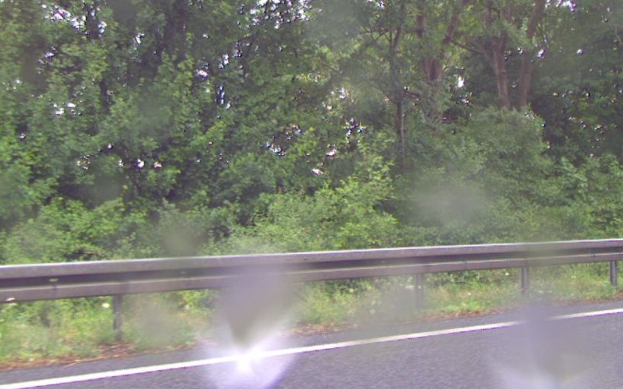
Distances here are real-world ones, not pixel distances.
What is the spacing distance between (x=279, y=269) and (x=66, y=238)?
290cm

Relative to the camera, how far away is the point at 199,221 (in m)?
11.0

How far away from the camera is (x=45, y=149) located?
31.8 ft

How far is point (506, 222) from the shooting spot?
44.7 ft

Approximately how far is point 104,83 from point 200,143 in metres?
1.74

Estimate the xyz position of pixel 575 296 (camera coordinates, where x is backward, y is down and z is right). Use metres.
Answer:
(-10.11, 1.22, 3.24)

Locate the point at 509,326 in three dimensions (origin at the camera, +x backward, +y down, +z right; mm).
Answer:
(-7870, 1253, 1898)

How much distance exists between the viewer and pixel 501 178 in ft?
50.8

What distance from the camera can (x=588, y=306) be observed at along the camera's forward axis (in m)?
9.49

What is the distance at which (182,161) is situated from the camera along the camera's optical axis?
1147 cm

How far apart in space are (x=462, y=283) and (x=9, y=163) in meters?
6.82

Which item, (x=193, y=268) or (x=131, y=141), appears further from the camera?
(x=131, y=141)

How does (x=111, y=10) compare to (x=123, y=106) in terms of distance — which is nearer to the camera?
(x=123, y=106)

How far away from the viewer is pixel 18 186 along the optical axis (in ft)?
28.9

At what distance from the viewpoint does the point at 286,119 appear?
45.9ft

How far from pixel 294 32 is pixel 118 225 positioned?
18.1 feet

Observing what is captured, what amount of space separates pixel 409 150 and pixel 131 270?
8757mm

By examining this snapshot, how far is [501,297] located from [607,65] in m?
11.9

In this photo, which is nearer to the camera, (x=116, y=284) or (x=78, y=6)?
(x=116, y=284)

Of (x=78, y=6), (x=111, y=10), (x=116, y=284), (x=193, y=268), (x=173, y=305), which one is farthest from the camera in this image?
(x=111, y=10)

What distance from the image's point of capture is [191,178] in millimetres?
11360

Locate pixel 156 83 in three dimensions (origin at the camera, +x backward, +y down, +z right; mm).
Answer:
(-11251, -1642, -2407)

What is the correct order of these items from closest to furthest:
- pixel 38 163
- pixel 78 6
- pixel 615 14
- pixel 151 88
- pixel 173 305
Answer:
1. pixel 173 305
2. pixel 38 163
3. pixel 78 6
4. pixel 151 88
5. pixel 615 14
